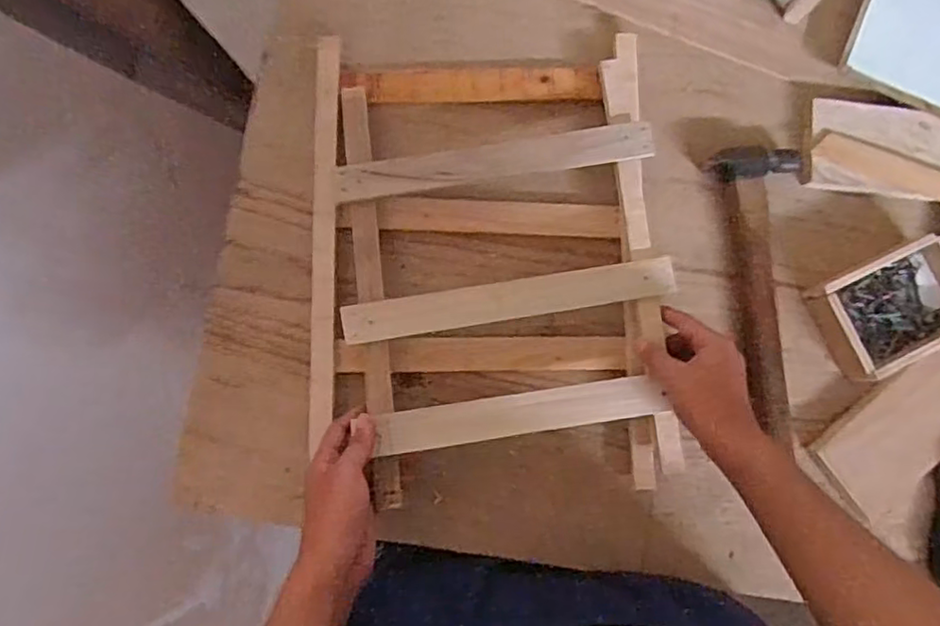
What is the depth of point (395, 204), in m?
0.564
